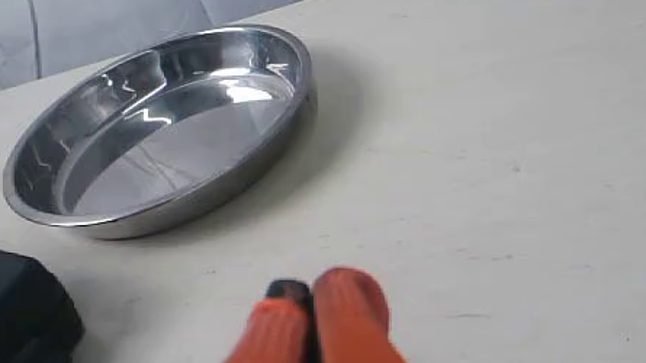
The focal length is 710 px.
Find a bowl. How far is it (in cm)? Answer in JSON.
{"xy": [163, 127], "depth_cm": 57.9}
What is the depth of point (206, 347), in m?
0.381
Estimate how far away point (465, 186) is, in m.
0.413
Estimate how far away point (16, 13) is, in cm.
78.7
